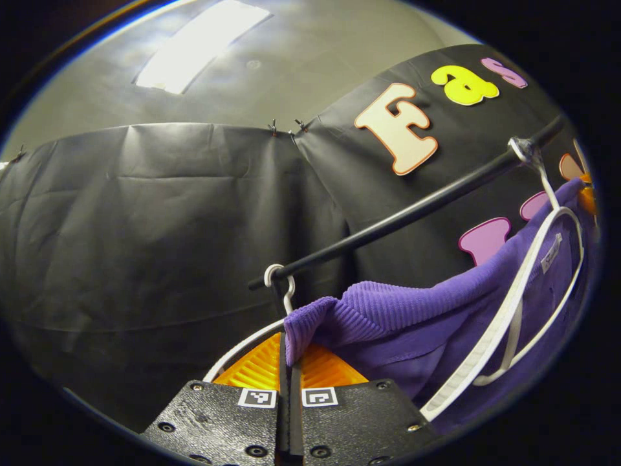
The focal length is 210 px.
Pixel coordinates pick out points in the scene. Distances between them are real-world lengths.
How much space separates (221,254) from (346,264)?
323mm

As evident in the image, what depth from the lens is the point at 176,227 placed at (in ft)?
1.156

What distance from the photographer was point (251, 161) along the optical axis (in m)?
0.582

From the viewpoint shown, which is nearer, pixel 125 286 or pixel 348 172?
pixel 125 286

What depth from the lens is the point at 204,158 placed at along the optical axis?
48.4 cm

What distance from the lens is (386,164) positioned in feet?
1.823

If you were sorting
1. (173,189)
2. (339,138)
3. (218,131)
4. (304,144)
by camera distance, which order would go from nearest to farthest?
(173,189)
(218,131)
(339,138)
(304,144)

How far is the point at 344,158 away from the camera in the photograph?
2.169 feet

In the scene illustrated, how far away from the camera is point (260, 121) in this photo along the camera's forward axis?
32.63 inches

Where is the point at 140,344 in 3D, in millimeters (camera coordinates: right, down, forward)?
(-276, 214, 207)

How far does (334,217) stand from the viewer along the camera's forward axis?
0.633 metres

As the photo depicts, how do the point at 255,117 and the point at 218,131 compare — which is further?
the point at 255,117

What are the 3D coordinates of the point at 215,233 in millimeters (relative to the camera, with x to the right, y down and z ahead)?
(-196, 2, 397)

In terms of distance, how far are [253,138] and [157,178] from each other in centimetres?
40.5

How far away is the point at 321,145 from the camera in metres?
0.734

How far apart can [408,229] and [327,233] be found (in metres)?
0.226

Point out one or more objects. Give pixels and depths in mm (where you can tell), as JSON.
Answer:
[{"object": "white hanger", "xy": [513, 304]}, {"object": "purple knitted garment", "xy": [413, 330]}, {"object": "black rail", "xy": [407, 213], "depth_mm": 177}]

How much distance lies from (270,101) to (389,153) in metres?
0.679
